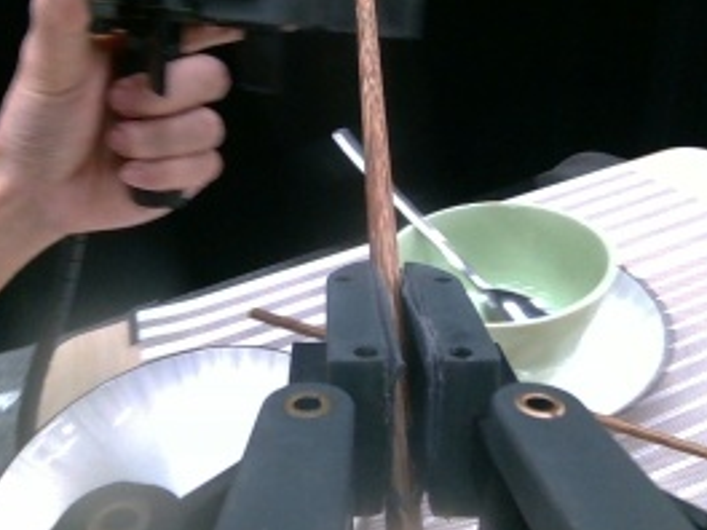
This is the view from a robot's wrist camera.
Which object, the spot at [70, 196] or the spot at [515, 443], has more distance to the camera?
The spot at [70, 196] is more distant.
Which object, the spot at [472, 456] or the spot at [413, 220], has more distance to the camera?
The spot at [413, 220] is more distant.
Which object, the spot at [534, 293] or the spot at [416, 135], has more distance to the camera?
The spot at [416, 135] is more distant.
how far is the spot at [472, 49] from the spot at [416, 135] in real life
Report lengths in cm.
24.5 cm or so.
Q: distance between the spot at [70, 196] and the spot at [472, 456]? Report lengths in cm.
That's roughly 23.5 cm.
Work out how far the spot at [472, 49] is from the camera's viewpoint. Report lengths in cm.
About 144.6 cm.
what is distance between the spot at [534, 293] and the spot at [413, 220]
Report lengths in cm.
Looks like 8.5 cm.
